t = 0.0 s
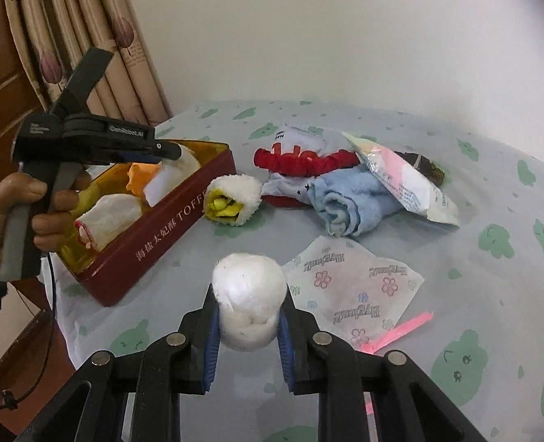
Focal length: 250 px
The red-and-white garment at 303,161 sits two hundred fifty-six millimetres from the camera.
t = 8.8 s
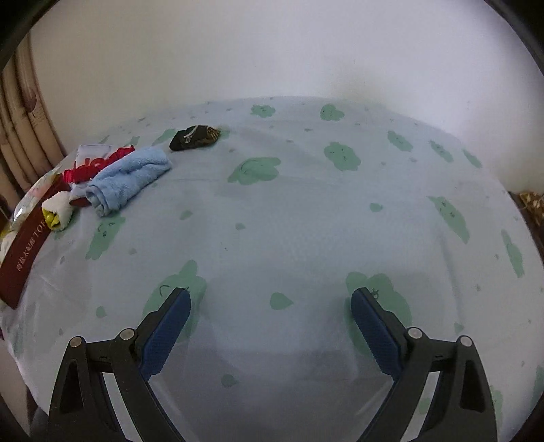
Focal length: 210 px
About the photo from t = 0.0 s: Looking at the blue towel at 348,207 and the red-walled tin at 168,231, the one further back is the red-walled tin.
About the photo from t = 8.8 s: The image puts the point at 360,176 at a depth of two hundred one millimetres.
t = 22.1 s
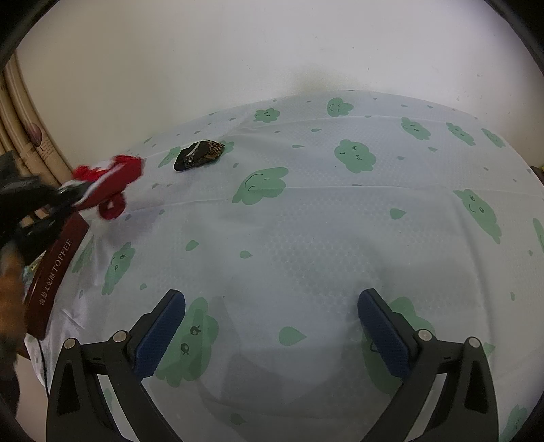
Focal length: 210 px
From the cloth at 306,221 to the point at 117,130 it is six hundred fifty-three millimetres.
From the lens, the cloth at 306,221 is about one hundred fifty-seven millimetres away.
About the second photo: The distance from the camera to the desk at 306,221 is one hundred sixty-three millimetres.
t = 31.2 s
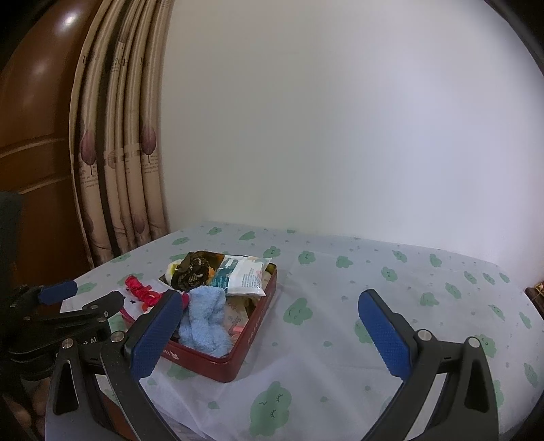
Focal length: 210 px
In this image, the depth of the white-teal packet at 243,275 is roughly three hundred thirteen millimetres.
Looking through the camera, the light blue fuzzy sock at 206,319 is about two hundred thirty-four millimetres away.
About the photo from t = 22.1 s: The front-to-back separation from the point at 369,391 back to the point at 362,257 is fifty-three millimetres.
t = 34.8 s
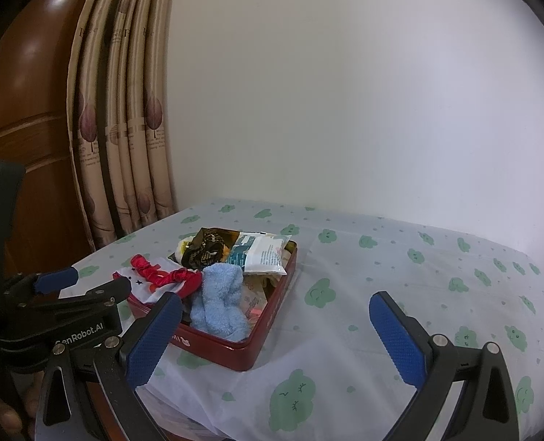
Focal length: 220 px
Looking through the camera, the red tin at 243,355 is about one hundred eighty-nine millimetres away.
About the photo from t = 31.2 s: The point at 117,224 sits six hundred ninety-four millimetres from the camera.
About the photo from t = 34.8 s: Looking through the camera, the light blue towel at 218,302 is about two hundred twenty-nine millimetres away.
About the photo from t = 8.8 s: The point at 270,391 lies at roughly eighty-seven millimetres from the camera.
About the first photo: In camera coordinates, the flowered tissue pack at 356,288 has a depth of one hundred seventy-four millimetres.
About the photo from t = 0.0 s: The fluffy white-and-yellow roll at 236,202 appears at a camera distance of two hundred forty-eight millimetres.
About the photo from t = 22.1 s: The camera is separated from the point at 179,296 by one hundred four millimetres.
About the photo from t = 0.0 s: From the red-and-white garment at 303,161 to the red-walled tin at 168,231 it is one hundred fifty-seven millimetres.
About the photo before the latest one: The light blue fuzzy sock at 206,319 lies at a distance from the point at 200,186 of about six hundred fifty-five millimetres.
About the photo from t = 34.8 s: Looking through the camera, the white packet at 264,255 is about three hundred millimetres away.
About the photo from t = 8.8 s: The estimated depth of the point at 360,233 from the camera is one hundred fifty-three millimetres.
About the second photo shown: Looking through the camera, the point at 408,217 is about one hundred sixty millimetres away.
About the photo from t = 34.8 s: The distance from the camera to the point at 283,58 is five hundred forty-eight millimetres.
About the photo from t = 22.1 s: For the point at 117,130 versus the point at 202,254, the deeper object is the point at 117,130.
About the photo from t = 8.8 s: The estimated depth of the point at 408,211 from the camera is one hundred sixty-five millimetres.
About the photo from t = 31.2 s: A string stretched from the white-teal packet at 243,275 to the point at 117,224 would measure seven hundred eight millimetres.
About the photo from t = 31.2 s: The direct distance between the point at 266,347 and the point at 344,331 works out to one hundred twenty-three millimetres.
